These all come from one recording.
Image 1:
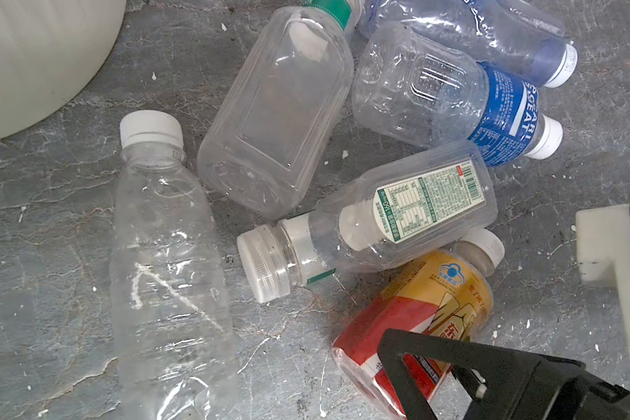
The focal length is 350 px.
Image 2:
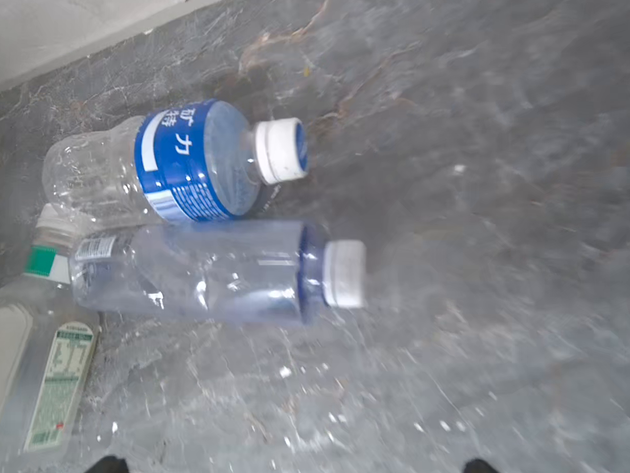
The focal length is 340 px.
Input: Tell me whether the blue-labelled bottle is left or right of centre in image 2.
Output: Left
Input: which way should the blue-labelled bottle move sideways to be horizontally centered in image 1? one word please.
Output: Left
